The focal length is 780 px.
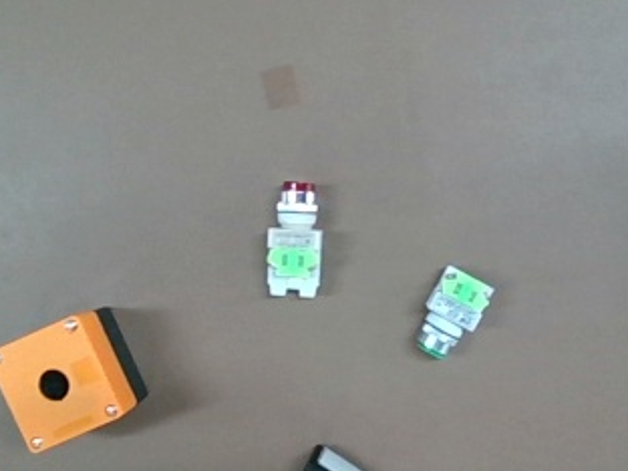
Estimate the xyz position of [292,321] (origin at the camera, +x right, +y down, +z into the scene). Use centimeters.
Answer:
(-1.5, 6.5, 59.2)

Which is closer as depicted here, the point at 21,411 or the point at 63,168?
the point at 21,411

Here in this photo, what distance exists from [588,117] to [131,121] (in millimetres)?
339

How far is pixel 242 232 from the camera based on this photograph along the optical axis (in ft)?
1.95

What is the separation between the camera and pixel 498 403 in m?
0.58

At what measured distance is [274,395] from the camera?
59.4 centimetres

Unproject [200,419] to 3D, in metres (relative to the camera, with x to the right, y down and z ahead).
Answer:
(-0.087, 0.142, 0.600)

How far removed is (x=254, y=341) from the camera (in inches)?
23.41

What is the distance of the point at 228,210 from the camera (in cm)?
59.4

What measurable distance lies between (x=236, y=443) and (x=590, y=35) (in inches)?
15.96

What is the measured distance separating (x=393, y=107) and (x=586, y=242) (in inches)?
6.92

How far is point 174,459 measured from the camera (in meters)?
0.60

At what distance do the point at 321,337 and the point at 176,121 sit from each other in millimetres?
194

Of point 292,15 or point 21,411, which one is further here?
point 292,15

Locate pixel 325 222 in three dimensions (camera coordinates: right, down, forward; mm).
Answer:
(9, -9, 588)

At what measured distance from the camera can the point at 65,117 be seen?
0.60 m

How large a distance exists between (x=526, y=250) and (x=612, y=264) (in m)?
0.07

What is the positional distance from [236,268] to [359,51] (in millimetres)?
185

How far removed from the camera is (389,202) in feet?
1.92

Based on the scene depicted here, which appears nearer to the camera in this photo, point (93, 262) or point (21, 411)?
point (21, 411)

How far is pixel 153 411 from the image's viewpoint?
60.2 centimetres
